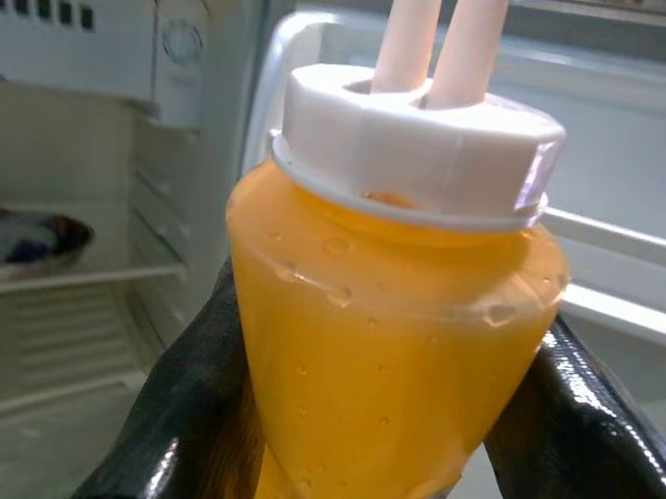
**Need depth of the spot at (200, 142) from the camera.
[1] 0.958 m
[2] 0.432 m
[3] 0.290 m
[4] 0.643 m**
2

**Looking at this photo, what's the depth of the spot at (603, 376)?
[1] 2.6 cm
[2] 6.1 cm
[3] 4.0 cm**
2

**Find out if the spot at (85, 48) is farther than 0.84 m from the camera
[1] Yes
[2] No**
2

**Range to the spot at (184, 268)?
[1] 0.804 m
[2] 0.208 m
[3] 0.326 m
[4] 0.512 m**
4

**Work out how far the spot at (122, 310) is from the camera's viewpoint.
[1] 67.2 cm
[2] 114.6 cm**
1

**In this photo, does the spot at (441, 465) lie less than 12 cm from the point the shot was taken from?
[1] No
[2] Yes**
2

